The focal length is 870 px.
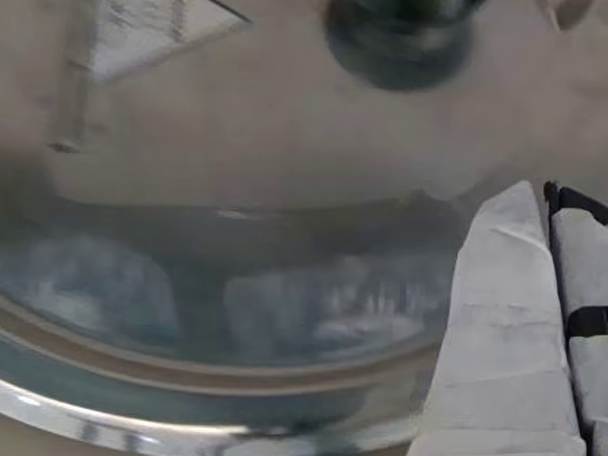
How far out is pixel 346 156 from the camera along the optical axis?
0.216 meters

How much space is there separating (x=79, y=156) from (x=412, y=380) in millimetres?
95

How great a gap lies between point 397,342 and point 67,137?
3.64 inches

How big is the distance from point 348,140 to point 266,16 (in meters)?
0.040

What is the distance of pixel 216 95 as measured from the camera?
22.2 cm

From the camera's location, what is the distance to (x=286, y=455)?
0.620 ft

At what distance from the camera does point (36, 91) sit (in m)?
0.225

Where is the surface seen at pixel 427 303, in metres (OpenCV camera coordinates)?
(0.029, 0.018, 0.201)

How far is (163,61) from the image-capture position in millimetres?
226

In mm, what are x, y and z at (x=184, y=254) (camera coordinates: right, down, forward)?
(-26, 6, 208)

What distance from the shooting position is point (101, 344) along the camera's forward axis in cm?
20.0

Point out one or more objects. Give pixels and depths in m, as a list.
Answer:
- lid (219, 101): 0.222 m

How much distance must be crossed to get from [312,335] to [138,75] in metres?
0.079

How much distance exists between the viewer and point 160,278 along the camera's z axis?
8.11 inches

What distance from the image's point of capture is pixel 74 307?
0.670 feet
